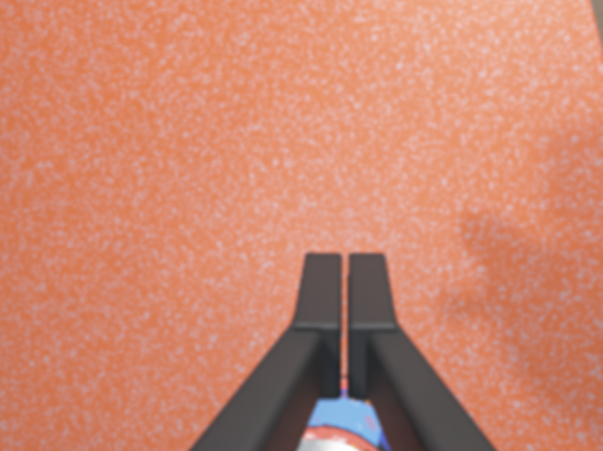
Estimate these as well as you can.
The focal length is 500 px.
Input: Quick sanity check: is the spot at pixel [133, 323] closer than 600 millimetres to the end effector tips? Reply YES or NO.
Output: YES
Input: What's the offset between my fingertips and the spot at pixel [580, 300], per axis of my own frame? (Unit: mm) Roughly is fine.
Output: right: 146 millimetres, down: 104 millimetres, forward: 170 millimetres
